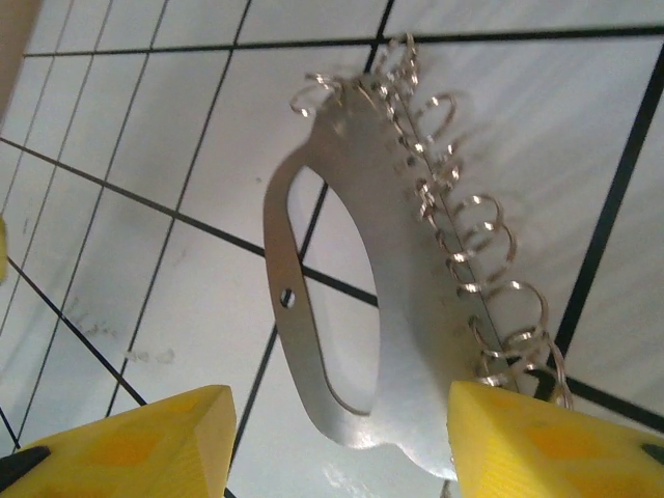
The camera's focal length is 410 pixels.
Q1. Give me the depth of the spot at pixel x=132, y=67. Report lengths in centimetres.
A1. 30.2 cm

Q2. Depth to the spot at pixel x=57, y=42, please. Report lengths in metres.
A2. 0.414 m

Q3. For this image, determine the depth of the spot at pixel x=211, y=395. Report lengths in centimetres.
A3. 8.2 cm

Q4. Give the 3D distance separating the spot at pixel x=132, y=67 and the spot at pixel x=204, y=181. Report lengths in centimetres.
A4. 14.9 cm

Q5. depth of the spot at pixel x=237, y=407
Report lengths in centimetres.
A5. 17.8 cm

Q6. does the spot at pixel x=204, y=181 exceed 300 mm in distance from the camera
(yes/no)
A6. no

